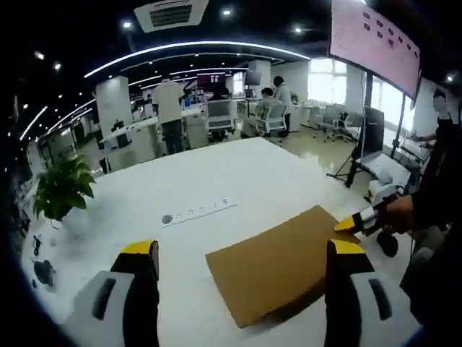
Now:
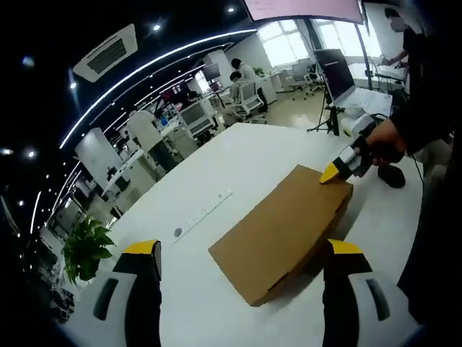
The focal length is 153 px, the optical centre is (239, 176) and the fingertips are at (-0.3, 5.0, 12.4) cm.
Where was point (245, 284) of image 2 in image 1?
[238, 305]
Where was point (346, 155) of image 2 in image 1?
[366, 214]
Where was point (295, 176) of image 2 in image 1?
[311, 216]
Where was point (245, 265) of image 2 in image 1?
[243, 286]
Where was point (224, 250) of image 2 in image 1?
[221, 263]
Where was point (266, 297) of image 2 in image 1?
[253, 322]
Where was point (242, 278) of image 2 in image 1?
[236, 298]
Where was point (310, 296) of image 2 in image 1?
[287, 330]
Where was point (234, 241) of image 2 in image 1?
[237, 257]
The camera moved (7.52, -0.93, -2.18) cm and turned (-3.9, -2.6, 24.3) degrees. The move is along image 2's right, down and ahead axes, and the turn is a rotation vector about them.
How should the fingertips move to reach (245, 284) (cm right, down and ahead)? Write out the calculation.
Match in image 1: (238, 305)
Lens distortion: too large to triangulate
Depth: about 20.6 cm
Right of the camera: about 1.0 cm
Down from the camera: about 17.9 cm
From the fingertips = (right, down, depth) - fingertips = (1.0, 17.9, 20.6) - (-0.3, 5.0, 12.4) = (1.3, 12.9, 8.2) cm
Between the fingers? no
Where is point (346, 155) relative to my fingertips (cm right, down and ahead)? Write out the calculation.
Match in image 1: (366, 214)
Lens distortion: too large to triangulate
Depth: about 23.8 cm
Right of the camera: about 20.2 cm
Down from the camera: about -3.9 cm
From the fingertips = (right, down, depth) - fingertips = (20.2, -3.9, 23.8) - (-0.3, 5.0, 12.4) = (20.5, -8.9, 11.4) cm
Between the fingers? no
